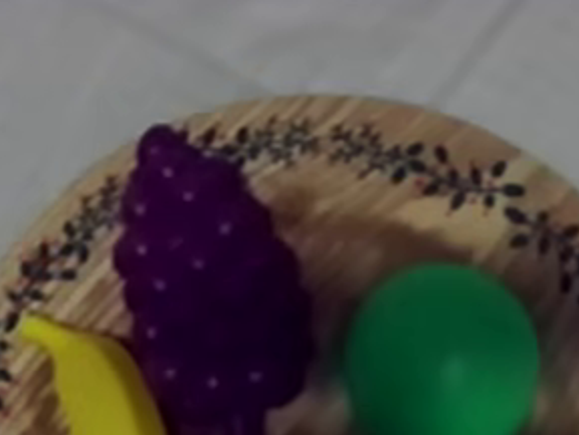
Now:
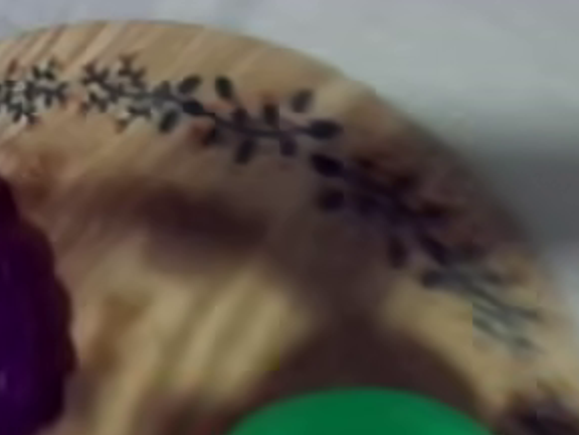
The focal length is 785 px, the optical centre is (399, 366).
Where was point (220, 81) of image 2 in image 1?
[438, 149]
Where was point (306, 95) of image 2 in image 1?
[501, 165]
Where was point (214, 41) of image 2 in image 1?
[432, 119]
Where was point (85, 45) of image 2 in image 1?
[333, 111]
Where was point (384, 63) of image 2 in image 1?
[552, 146]
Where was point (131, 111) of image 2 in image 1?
[370, 164]
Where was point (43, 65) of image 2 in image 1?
[298, 122]
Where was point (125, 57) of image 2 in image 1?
[365, 124]
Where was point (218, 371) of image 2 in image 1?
hidden
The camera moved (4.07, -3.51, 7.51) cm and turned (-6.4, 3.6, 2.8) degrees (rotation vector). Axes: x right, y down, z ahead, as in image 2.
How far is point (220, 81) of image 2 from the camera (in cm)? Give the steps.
In image 1: (438, 149)
Lens distortion: too large to triangulate
Depth by eye ≈ 19.9 cm
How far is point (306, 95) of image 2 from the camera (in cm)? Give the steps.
In image 1: (501, 165)
Lens distortion: too large to triangulate
Depth by eye ≈ 19.8 cm
